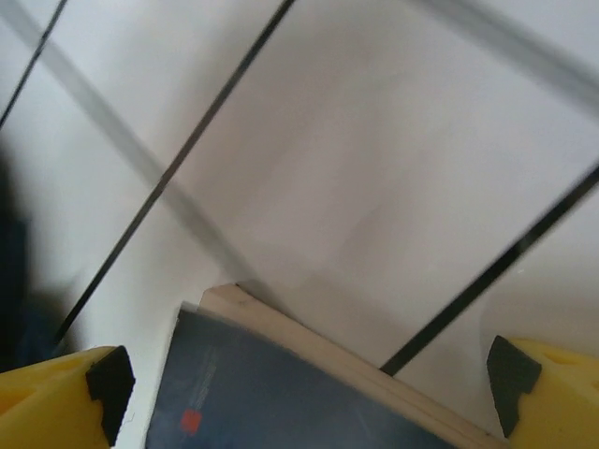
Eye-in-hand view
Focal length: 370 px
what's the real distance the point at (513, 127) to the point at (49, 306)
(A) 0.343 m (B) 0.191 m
(B)
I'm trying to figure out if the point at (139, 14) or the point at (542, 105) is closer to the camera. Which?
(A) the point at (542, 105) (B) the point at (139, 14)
(A)
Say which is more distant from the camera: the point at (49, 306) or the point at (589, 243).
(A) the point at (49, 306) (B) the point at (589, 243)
(A)
